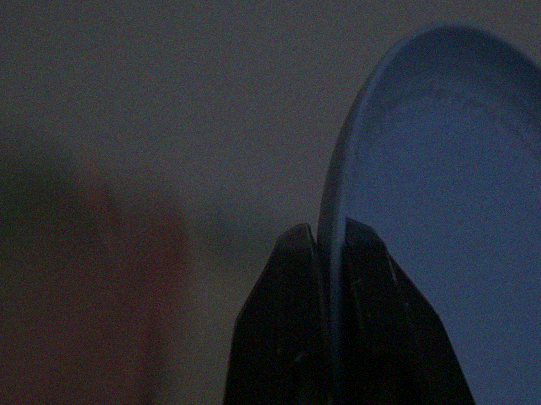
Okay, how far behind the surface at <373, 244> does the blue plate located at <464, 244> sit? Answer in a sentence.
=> That's about 2.5 inches.
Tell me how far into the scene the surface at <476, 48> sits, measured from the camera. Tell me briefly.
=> Depth: 5.9 inches.
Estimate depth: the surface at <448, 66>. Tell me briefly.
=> Looks like 5.8 inches.
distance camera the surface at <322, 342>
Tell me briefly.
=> 2.4 inches or so.
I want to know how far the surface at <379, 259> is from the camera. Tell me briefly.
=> 2.9 inches or so.
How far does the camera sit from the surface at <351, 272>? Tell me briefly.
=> 2.8 inches, roughly.
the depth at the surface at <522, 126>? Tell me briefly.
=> Estimated at 7.0 inches.
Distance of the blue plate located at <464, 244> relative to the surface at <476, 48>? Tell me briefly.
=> Best guess: 3.0 inches.
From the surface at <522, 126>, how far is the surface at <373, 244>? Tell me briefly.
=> 5.8 inches
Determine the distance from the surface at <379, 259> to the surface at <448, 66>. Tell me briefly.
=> Somewhere around 4.2 inches.
